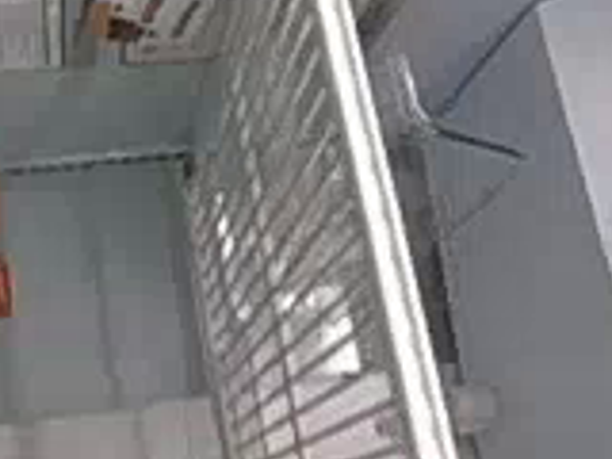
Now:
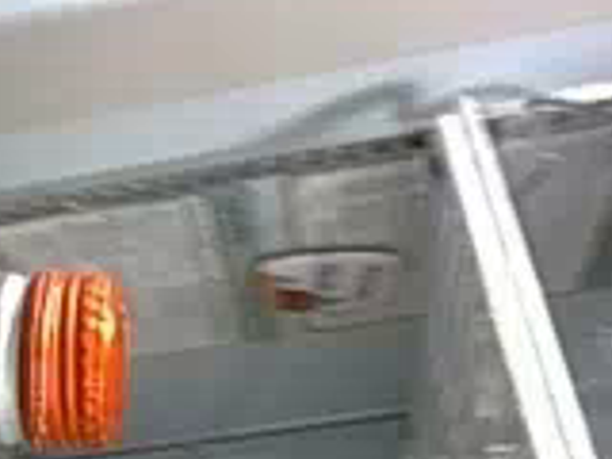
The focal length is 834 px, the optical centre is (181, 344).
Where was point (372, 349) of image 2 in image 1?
[174, 86]
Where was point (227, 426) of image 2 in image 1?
[31, 155]
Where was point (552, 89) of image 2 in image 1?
out of view
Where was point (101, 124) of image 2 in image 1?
out of view
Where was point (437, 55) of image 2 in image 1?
out of view
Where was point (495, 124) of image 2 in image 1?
out of view
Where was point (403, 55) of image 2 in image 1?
out of view
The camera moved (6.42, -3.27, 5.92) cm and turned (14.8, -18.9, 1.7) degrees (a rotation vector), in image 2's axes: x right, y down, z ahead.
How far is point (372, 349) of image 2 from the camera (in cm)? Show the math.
Same point in image 1: (174, 86)
Lens distortion: small
Without the rotation = (174, 86) rotated by (-14.8, 18.9, -1.7) degrees = (449, 300)
Disparity in x = 449 − 372 = 77 px
Pixels from centre = 449 − 181 = 268 px
Depth = (focal length × move right − pixels from centre × move ahead) / disparity = (834 × 6.42 − 268 × 5.92) / 77 = (5354.28 − 1586.56) / 77 = 3767.72 / 77 = 48.9 cm
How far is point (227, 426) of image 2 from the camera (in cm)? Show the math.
Same point in image 1: (31, 155)
Lens distortion: small
Without the rotation = (31, 155) rotated by (-14.8, 18.9, -1.7) degrees = (308, 376)
Disparity in x = 308 − 227 = 81 px
Pixels from centre = 308 − 181 = 127 px
Depth = (focal length × move right − pixels from centre × move ahead) / disparity = (834 × 6.42 − 127 × 5.92) / 81 = (5354.28 − 751.84) / 81 = 4602.44 / 81 = 56.8 cm
